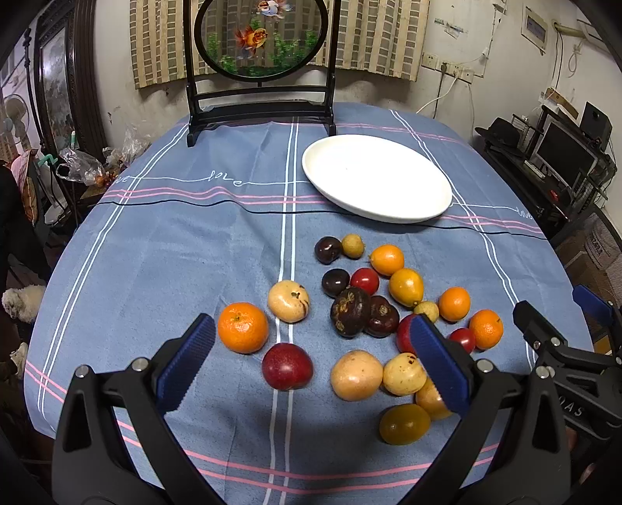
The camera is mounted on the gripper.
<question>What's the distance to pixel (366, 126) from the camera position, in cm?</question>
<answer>54.8</answer>
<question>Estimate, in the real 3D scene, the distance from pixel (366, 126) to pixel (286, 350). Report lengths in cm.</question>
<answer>56.4</answer>
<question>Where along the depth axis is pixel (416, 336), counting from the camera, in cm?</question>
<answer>10.1</answer>
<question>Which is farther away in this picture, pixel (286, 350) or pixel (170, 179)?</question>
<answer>pixel (170, 179)</answer>
